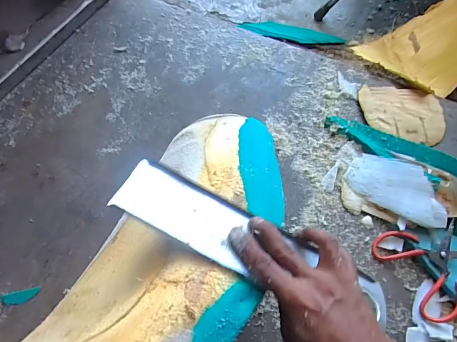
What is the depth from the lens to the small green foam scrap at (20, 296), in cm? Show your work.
Opposite edges: (0, 299), (39, 291)
Actual span across the view ≈ 6.8 cm
Span in pixels = √((39 − 0)² + (299 − 291)²) = 40 px
Focal length ≈ 350 px
Distance = focal length × actual span / span in pixels = 350 × 6.8 / 40 = 59.5 cm
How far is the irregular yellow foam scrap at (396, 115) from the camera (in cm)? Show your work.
Opposite edges: (358, 102), (445, 123)
Actual span across the view ≈ 19.6 cm
Span in pixels = √((445 − 358)² + (123 − 102)²) = 89 px
Distance = focal length × actual span / span in pixels = 350 × 19.6 / 89 = 77.1 cm
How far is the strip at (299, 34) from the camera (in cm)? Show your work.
Opposite edges: (242, 23), (345, 43)
Actual span across the view ≈ 33.3 cm
Span in pixels = √((345 − 242)² + (43 − 23)²) = 105 px
Distance = focal length × actual span / span in pixels = 350 × 33.3 / 105 = 111.0 cm
